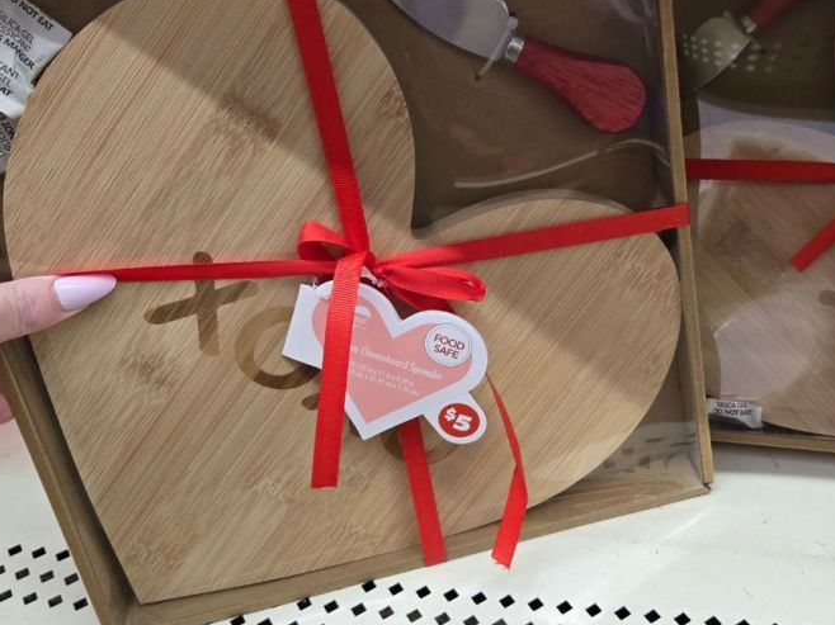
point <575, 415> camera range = 63.9 centimetres
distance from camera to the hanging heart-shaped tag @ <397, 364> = 60.8 centimetres
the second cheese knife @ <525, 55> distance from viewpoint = 61.5 centimetres
